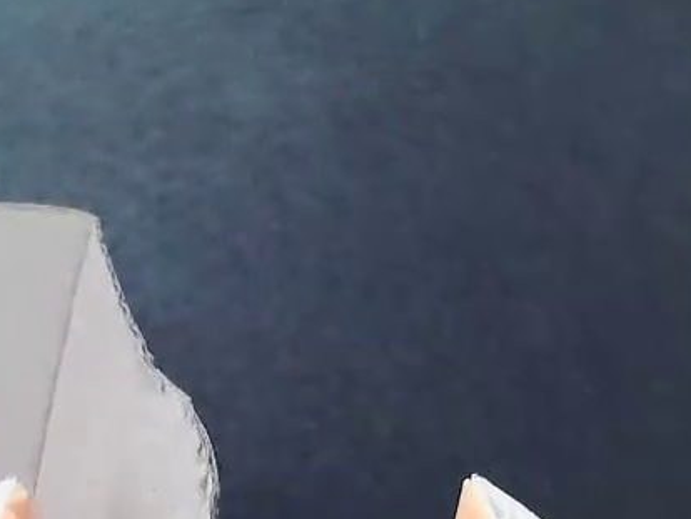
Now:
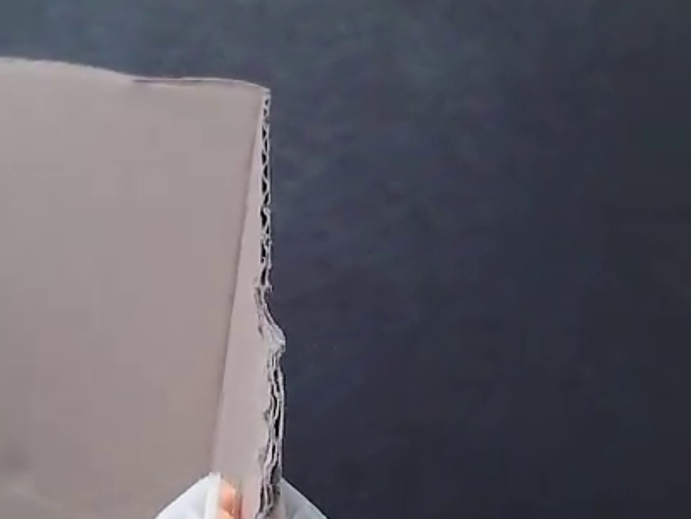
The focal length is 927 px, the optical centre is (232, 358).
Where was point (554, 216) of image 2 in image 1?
[392, 254]
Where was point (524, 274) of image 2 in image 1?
[358, 320]
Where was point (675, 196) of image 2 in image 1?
[527, 225]
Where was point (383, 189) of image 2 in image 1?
[205, 231]
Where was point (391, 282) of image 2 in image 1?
[213, 334]
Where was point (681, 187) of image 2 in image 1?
[534, 216]
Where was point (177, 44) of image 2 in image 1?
out of view
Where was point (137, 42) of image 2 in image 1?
out of view
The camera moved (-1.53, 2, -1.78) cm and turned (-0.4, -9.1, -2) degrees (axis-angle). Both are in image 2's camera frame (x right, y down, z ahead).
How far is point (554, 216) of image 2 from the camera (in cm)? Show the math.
In image 1: (392, 254)
Lens distortion: too large to triangulate
Depth ~ 37.5 cm
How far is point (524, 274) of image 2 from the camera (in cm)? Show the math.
In image 1: (358, 320)
Lens distortion: too large to triangulate
Depth ~ 35.9 cm
